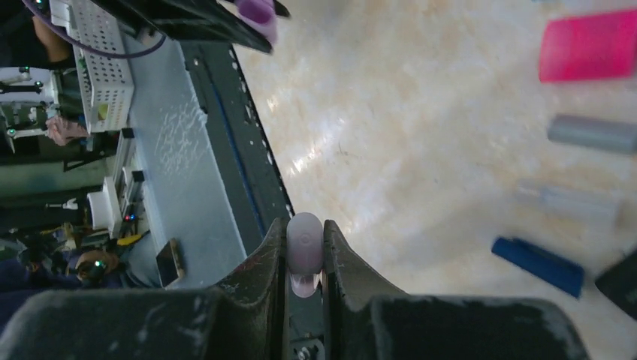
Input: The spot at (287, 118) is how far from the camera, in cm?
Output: Looks like 32.0 cm.
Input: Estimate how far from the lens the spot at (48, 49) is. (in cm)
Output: That's 134.4 cm.
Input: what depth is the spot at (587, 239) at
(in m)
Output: Looks like 0.150 m.
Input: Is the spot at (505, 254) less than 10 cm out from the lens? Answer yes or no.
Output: no
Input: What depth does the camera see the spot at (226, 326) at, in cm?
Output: Around 3.3 cm.
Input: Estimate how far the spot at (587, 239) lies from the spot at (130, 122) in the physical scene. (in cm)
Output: Roughly 91.1 cm.
